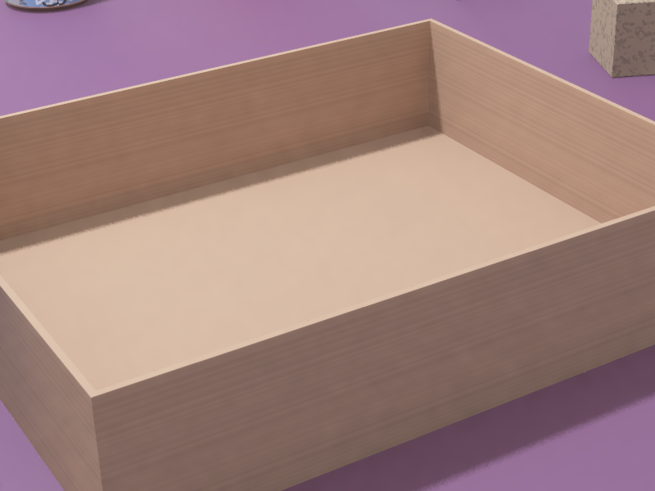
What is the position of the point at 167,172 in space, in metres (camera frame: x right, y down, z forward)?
(-0.081, -0.037, 0.693)

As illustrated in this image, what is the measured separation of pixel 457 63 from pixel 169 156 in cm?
16.3

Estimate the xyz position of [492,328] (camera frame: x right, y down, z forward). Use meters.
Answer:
(0.062, 0.031, 0.514)

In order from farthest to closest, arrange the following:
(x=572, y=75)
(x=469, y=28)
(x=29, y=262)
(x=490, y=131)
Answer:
(x=469, y=28)
(x=572, y=75)
(x=490, y=131)
(x=29, y=262)

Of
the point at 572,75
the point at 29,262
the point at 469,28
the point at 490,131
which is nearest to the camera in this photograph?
the point at 29,262

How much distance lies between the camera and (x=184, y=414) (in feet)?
1.484

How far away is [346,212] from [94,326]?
0.151m

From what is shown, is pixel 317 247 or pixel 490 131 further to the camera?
pixel 490 131

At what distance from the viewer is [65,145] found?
2.155ft

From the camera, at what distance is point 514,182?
70.3 centimetres

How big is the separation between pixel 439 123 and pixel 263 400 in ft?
1.075

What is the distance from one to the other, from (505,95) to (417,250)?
111 millimetres

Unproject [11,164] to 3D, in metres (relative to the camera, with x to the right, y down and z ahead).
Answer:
(-0.149, -0.038, 0.646)

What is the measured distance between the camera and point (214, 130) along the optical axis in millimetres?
698

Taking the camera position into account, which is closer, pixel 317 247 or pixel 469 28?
pixel 317 247

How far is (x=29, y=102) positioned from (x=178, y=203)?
18.1 cm

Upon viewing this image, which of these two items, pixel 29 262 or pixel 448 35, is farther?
pixel 448 35

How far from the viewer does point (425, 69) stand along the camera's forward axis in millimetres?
754

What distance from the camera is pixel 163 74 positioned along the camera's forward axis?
0.861m

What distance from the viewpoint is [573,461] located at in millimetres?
501

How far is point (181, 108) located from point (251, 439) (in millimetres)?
254

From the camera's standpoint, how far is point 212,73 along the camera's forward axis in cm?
68.4

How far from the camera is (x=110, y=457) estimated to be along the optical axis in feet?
1.454
